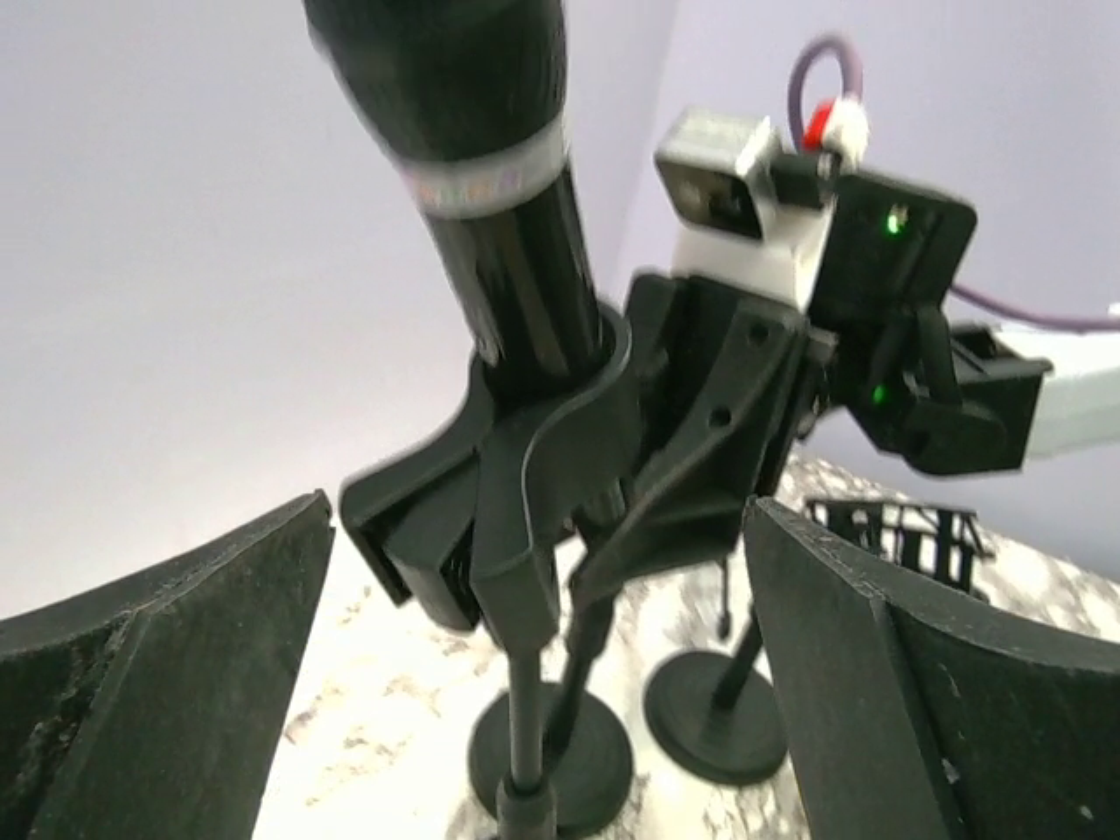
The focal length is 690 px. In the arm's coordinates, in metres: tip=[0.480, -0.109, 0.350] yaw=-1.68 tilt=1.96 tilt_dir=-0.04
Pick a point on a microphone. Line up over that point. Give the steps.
Microphone: at (457, 83)
Where the gripper would land: (525, 573)
Error right in the image ≈ -0.024 m
Error up in the image ≈ 0.007 m
Image right, in the arm's axes = (cos(yaw), sin(yaw)) = (cos(-1.68), sin(-1.68)) = (-0.109, -0.994)
Image up, in the arm's axes = (-sin(yaw), cos(yaw)) = (0.994, -0.109)
Move = error right × image right + error up × image up = -0.024 × (-0.109, -0.994) + 0.007 × (0.994, -0.109) = (0.010, 0.023) m
Goal = tip + move = (0.480, -0.109) + (0.010, 0.023) = (0.490, -0.086) m
Length of the move = √(0.010² + 0.023²) = 0.025 m
Lined up before moving (within 0.02 m)? 0.025 ≥ 0.02, so no
